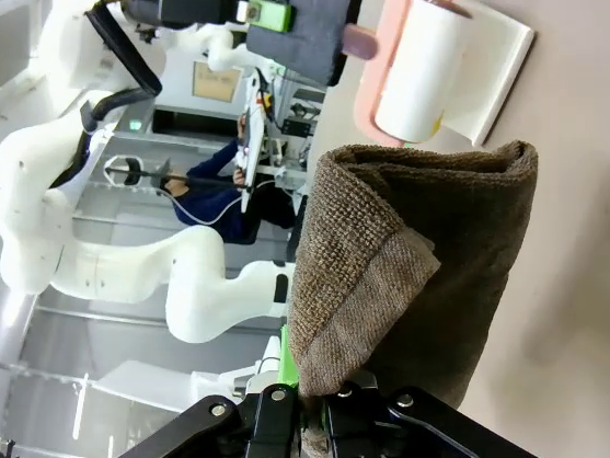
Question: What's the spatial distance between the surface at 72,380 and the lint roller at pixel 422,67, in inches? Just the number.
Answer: 132.0

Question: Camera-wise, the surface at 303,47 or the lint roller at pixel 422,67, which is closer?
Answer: lint roller at pixel 422,67

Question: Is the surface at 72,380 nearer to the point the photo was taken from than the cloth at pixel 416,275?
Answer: Nope.

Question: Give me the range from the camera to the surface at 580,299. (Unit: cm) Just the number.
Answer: 19.6

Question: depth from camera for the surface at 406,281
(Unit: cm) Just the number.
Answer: 10.1

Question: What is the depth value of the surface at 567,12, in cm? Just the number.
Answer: 20.5

